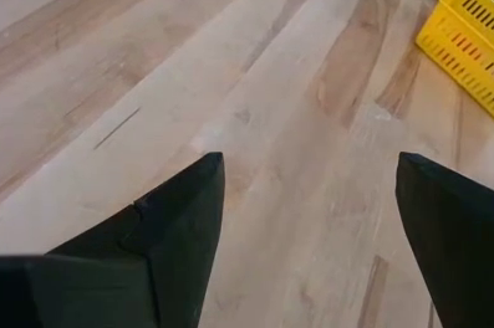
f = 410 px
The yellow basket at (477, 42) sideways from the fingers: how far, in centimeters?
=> Right by 17.7 centimeters
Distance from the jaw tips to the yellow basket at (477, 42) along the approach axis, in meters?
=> 0.286 meters
